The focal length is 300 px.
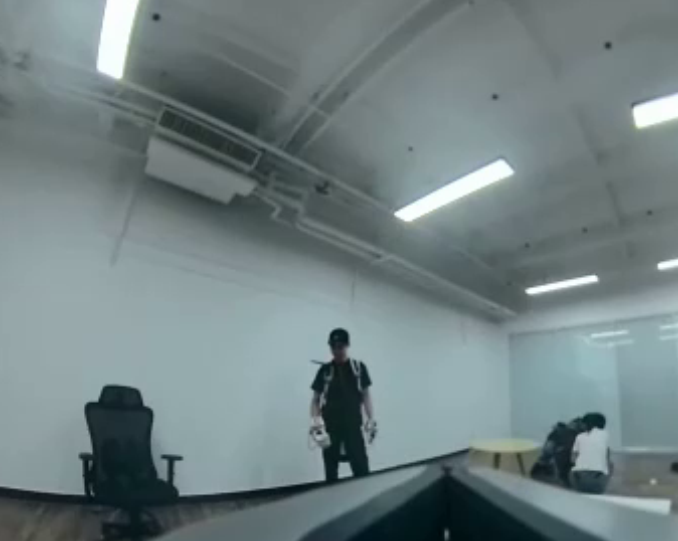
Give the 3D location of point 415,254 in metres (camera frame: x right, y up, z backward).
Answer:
(1.046, 0.244, -4.221)

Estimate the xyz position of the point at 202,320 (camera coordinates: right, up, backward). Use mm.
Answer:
(-1215, -406, -2730)

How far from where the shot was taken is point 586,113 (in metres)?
2.079

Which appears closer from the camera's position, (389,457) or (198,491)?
(198,491)

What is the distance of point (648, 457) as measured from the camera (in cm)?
217.3

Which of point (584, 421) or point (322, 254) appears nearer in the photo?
point (584, 421)

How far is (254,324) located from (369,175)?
77.91 inches

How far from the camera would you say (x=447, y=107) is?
244.4 cm

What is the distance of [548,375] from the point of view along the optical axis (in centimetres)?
418.6

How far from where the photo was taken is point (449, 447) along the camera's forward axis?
377.1 centimetres

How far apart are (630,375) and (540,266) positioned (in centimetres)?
249.3

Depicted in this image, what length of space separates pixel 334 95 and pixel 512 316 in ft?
15.911

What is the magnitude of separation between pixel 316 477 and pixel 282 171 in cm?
299.7

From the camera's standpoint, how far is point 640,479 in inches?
65.65

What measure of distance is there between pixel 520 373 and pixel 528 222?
283.4cm

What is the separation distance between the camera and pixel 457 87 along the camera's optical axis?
7.362 ft

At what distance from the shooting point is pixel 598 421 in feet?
6.258

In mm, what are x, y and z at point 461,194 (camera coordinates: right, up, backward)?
(940, 641, -2311)

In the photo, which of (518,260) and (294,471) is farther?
(518,260)

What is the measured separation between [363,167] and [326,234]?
2.793 feet

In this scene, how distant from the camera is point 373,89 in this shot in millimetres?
2424
